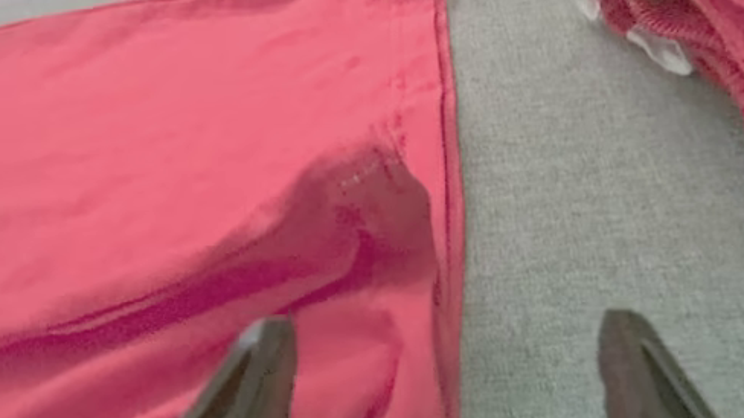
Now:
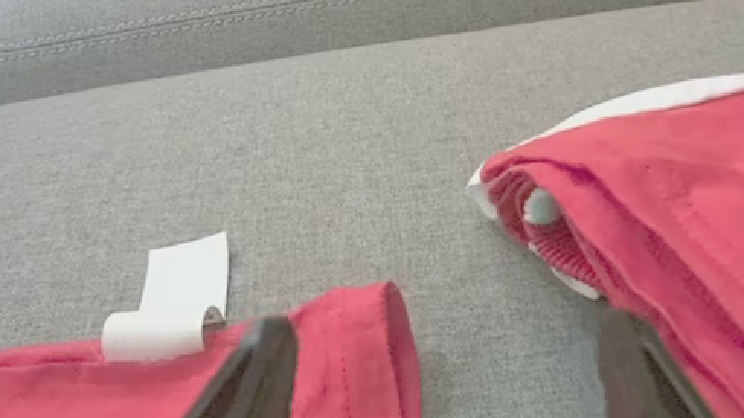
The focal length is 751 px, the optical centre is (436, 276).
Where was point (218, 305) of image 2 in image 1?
hidden
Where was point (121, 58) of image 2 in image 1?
out of view
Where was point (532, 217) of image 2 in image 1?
out of view
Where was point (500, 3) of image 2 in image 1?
out of view
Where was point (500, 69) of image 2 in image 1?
out of view
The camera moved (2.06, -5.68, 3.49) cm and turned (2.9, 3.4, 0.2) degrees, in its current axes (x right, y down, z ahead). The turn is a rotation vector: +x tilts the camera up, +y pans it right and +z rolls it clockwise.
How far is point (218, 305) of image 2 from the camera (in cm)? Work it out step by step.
Match in image 1: hidden, so can't triangulate
Depth ≈ 21.1 cm
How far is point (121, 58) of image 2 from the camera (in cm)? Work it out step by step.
Match in image 1: out of view, so can't triangulate
Depth ≈ 46.1 cm
